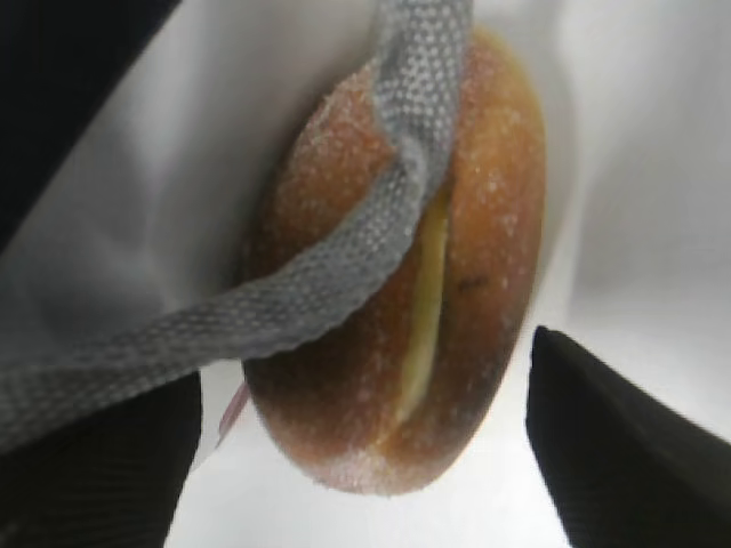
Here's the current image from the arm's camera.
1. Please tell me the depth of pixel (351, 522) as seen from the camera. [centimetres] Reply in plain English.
In this image, the depth of pixel (351, 522) is roughly 19.6 centimetres.
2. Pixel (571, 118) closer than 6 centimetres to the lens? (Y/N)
N
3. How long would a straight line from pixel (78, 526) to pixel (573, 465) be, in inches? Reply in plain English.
The actual distance between pixel (78, 526) and pixel (573, 465) is close to 3.1 inches.
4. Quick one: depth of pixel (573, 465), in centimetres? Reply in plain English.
In this image, the depth of pixel (573, 465) is roughly 9.9 centimetres.
